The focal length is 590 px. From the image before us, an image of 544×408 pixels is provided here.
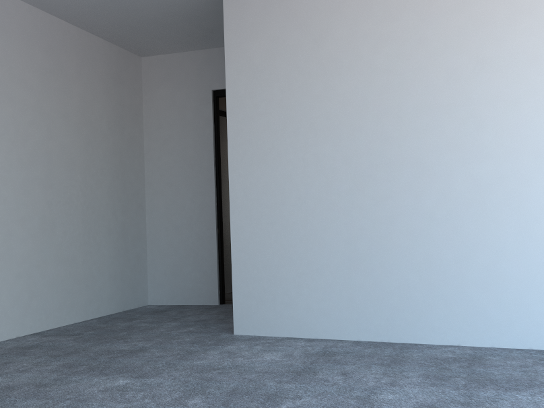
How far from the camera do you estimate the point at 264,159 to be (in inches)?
158

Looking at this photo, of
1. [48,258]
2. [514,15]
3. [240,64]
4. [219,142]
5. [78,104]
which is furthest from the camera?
[219,142]

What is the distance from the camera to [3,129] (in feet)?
14.5

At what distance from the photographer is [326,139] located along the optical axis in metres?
3.78

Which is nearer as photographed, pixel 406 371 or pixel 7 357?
pixel 406 371

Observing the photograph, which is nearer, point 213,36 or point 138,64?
point 213,36

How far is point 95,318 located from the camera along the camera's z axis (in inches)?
206

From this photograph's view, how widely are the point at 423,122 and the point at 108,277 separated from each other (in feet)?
10.8

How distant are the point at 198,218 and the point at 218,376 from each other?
305 centimetres

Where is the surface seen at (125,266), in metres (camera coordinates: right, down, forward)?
(-1.37, 0.59, 5.72)

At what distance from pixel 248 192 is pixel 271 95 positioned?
2.21 feet

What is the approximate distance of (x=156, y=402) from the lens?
2545 mm

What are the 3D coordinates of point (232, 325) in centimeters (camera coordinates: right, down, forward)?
(-29, 92, 450)

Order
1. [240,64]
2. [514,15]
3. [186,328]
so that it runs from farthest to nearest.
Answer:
[186,328] → [240,64] → [514,15]

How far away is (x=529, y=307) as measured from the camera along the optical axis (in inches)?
124

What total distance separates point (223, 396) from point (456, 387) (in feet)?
3.31

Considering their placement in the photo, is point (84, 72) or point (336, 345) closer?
point (336, 345)

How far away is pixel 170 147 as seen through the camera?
6015mm

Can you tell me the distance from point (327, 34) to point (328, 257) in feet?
4.69

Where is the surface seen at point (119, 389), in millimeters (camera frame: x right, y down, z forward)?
(-702, 858, 2805)

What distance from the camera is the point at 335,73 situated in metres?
3.76

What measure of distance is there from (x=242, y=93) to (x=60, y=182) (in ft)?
5.97

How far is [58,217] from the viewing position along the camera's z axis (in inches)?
193
